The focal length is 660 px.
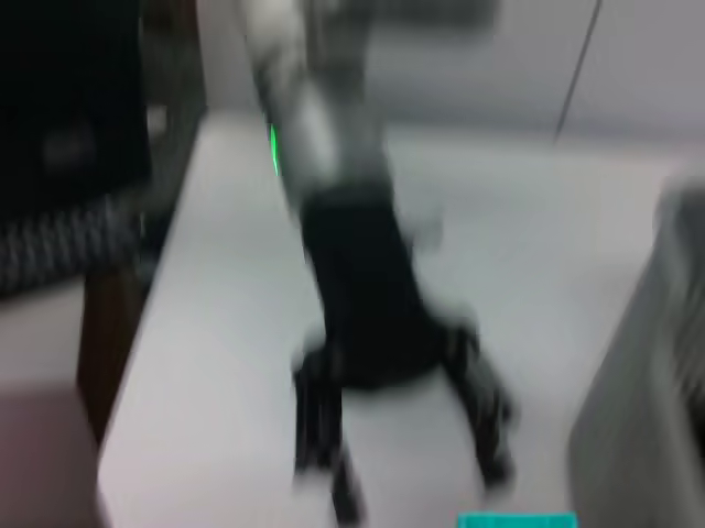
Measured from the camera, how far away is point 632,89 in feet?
2.227

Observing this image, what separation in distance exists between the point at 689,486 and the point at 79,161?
0.638 meters

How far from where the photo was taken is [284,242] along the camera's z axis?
0.572m

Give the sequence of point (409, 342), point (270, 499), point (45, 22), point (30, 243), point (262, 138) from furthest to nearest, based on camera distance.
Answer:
point (30, 243), point (262, 138), point (45, 22), point (270, 499), point (409, 342)

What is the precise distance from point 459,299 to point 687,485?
0.277m

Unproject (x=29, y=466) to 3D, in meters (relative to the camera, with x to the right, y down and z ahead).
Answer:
(-0.384, 0.233, 0.785)

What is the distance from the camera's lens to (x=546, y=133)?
28.44 inches

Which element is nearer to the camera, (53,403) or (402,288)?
(402,288)

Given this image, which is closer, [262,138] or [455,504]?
[455,504]

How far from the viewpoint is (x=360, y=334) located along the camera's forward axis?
0.328 m

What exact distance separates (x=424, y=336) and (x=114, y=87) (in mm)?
467

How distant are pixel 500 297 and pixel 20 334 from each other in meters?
0.530

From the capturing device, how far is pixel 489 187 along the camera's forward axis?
640 millimetres

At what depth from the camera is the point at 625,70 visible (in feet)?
2.182

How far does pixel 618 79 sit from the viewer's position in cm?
67.2

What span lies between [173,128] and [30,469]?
1.280 m

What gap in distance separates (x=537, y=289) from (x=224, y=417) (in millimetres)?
271

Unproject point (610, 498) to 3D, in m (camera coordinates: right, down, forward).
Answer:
(0.134, 0.124, 0.360)

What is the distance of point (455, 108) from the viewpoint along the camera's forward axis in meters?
0.709

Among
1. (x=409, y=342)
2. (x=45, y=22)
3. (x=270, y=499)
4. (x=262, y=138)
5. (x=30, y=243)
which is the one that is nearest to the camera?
(x=409, y=342)

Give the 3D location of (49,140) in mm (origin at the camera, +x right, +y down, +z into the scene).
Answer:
(-305, -126, 664)

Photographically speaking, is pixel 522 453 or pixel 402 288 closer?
pixel 402 288

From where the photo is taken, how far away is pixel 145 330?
19.66 inches
